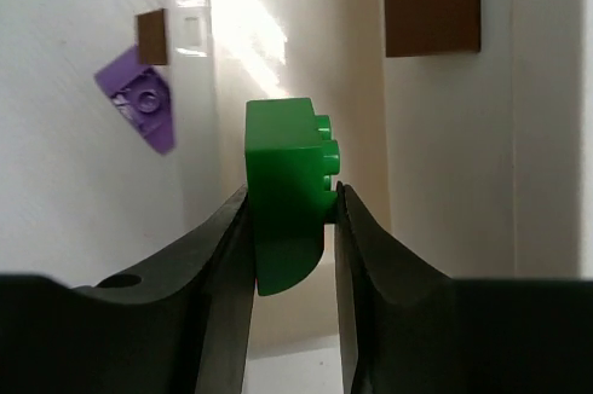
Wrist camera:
For a person standing where the camera is and facing the same way, which hand, left or right, is farther from the purple lego @ (139, 92)?
right
If you cut the picture in two and binned the half with the purple lego @ (139, 92), which half, left or right, did you bin?
left
In a nearest-first ordering of the purple lego @ (139, 92) and the green lego @ (292, 152) by distance from the camera, would placing the green lego @ (292, 152) second be correct or wrong?
wrong
